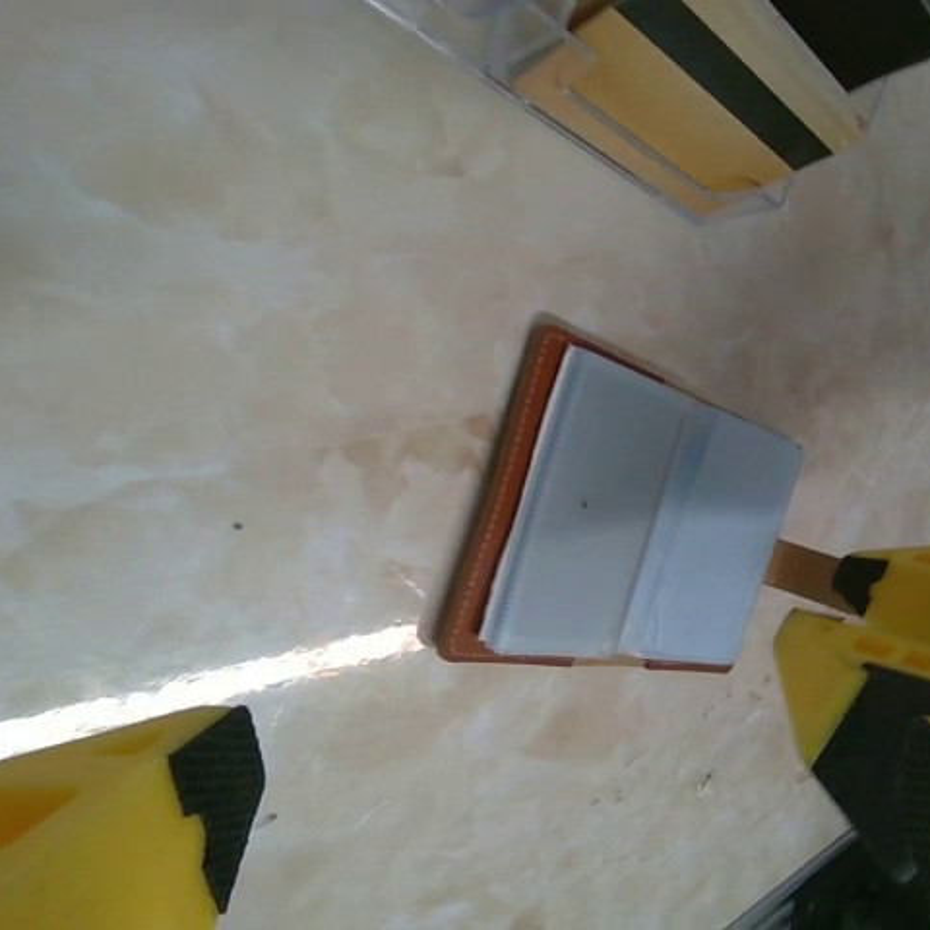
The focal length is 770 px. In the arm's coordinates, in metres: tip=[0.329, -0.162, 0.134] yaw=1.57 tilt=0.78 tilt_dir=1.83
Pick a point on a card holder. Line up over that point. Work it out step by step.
Card holder: at (626, 516)
Going straight down, the gripper lands at: (225, 516)
Gap right in the picture ~ 0.124 m
Gap up in the picture ~ -0.025 m
Picture right, in the arm's axes = (cos(yaw), sin(yaw)) = (cos(1.57), sin(1.57)) = (0.001, 1.000)
Picture up, in the arm's axes = (-sin(yaw), cos(yaw)) = (-1.000, 0.001)
Move = gap right * picture right + gap up * picture up = 0.124 * (0.001, 1.000) + (-0.025) * (-1.000, 0.001) = (0.025, 0.124) m
New position = tip + move = (0.329, -0.162) + (0.025, 0.124) = (0.354, -0.038) m
Length of the move = sqrt(0.025**2 + 0.124**2) = 0.126 m
Already lined up (within 0.02 m)? 0.126 >= 0.02, so no
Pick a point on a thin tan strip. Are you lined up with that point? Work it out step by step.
Thin tan strip: at (803, 562)
Going straight down, the gripper lands at: (225, 516)
Gap right in the picture ~ 0.229 m
Gap up in the picture ~ -0.069 m
Picture right, in the arm's axes = (cos(yaw), sin(yaw)) = (cos(1.57), sin(1.57)) = (0.001, 1.000)
Picture up, in the arm's axes = (-sin(yaw), cos(yaw)) = (-1.000, 0.001)
Move = gap right * picture right + gap up * picture up = 0.229 * (0.001, 1.000) + (-0.069) * (-1.000, 0.001) = (0.069, 0.229) m
New position = tip + move = (0.329, -0.162) + (0.069, 0.229) = (0.398, 0.067) m
Length of the move = sqrt(0.069**2 + 0.229**2) = 0.239 m
Lined up (within 0.02 m)? 0.239 >= 0.02, so no
